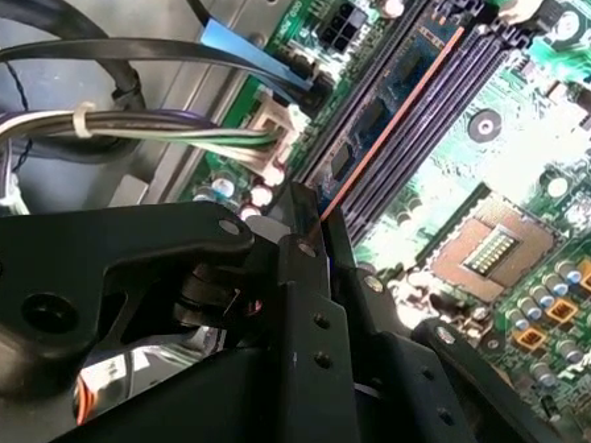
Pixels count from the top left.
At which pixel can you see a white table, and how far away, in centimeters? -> White table not visible.
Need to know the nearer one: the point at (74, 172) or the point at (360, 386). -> The point at (360, 386).
